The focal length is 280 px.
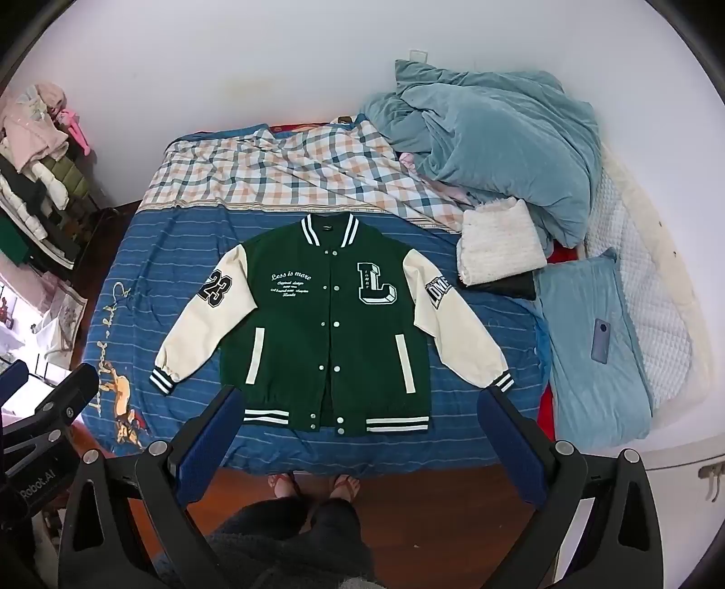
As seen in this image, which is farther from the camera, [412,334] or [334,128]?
[334,128]

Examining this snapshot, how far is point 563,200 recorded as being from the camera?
666 mm

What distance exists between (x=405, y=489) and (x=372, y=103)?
5.324 ft

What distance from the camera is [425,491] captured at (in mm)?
940

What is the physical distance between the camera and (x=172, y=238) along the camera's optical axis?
82.3 cm

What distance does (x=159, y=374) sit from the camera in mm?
609

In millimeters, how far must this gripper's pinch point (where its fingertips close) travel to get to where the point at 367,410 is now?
536

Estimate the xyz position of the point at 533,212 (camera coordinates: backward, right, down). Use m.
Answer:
(-0.792, 0.596, -0.334)

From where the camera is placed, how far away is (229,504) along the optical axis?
828mm

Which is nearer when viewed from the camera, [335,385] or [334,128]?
[335,385]

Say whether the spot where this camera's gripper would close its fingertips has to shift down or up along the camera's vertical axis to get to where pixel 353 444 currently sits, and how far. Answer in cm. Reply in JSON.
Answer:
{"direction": "down", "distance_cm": 28.2}

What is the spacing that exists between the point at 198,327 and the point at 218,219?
0.413 m

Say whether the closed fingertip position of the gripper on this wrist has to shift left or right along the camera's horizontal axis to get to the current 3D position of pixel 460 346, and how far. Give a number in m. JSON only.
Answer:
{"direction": "right", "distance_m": 0.268}

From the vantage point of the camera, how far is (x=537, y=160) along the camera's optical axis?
2.119ft

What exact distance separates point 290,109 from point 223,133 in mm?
352

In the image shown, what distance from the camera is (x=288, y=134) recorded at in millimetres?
1090

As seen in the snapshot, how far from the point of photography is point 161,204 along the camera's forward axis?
878 mm

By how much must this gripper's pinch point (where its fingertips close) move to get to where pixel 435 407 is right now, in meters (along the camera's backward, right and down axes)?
(-0.514, 0.183, 0.208)

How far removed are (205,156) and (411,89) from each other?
3.164ft

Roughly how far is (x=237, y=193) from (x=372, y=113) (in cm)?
64.2

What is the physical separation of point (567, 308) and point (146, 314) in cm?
137.5

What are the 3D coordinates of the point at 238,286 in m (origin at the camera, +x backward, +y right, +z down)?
(-0.751, -0.356, -0.064)

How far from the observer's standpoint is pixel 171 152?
999 mm

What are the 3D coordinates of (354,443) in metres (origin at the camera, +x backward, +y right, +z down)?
(-0.598, -0.015, 0.316)
